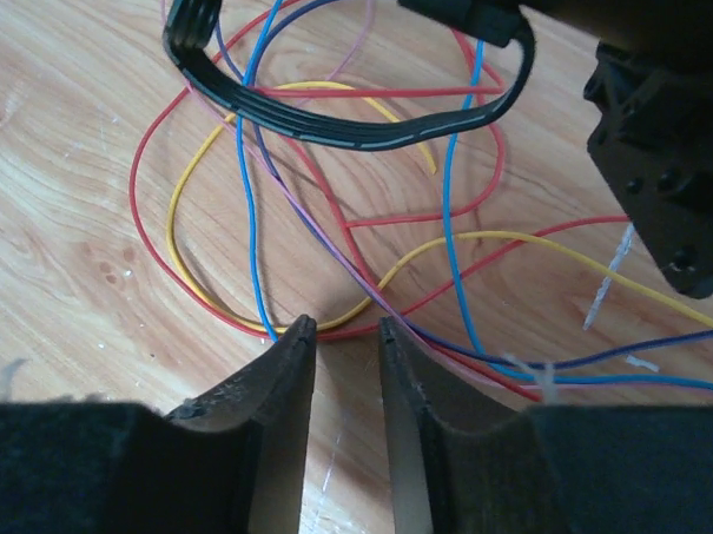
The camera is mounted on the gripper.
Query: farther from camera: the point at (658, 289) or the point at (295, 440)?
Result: The point at (658, 289).
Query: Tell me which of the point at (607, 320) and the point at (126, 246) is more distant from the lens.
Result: The point at (126, 246).
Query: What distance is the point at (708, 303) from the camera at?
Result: 0.141 metres.
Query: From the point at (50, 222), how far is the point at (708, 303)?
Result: 0.234 metres.
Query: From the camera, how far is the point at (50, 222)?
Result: 0.178 metres.
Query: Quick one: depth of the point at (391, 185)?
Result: 0.160 metres.
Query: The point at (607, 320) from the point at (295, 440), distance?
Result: 0.103 metres.
